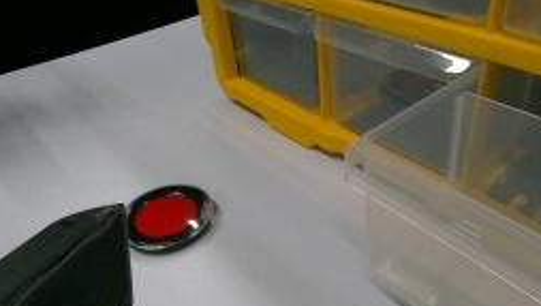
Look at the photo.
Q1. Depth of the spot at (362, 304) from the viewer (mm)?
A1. 239 mm

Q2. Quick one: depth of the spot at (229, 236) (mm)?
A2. 297 mm

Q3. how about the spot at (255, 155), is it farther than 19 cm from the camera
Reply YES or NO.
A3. YES

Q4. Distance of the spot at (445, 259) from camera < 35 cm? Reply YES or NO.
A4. YES

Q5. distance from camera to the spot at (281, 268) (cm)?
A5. 26.9 cm

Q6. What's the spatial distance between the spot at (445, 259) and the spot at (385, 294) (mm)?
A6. 84 mm

